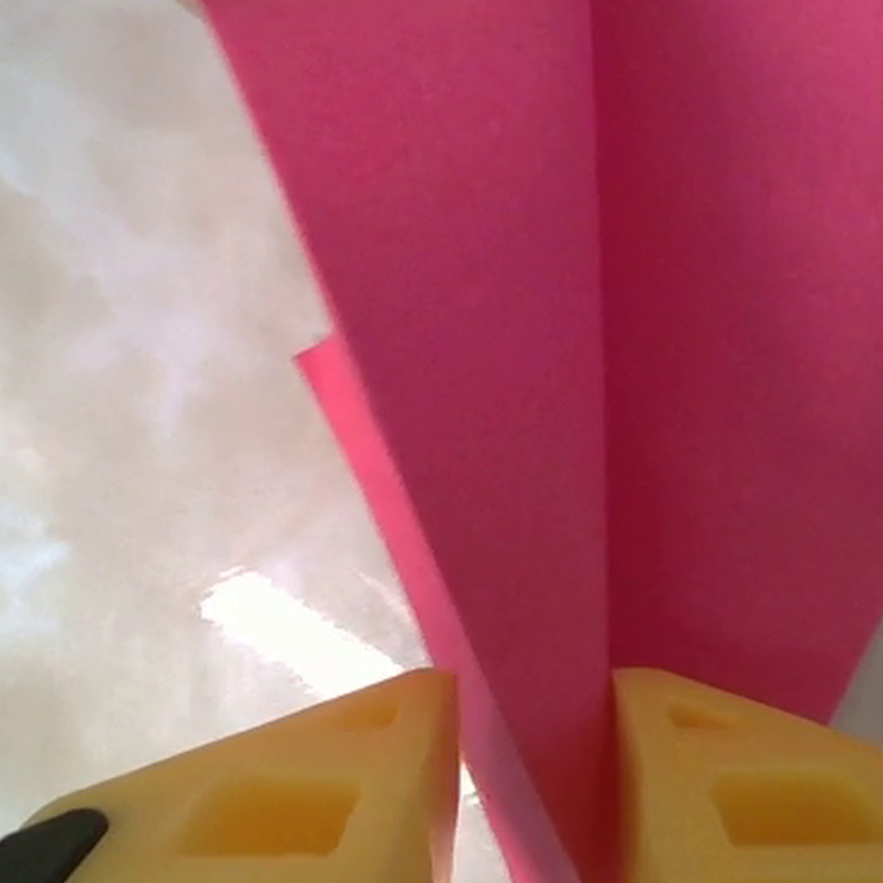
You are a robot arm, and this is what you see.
What's the lateral misalignment of the pink paper at x=874, y=1 relative to the jaws, in millimetres? Just the number. Count left as positive. -34
What is the depth gap between the gripper fingertips and the pink paper at x=874, y=1, along the approach direction only, in millimetres? Just the number. 31
What's the image-vertical offset of the pink paper at x=874, y=1 from the gripper's line in the wrist camera, in millimetres? Just the number. Positive means down. -64
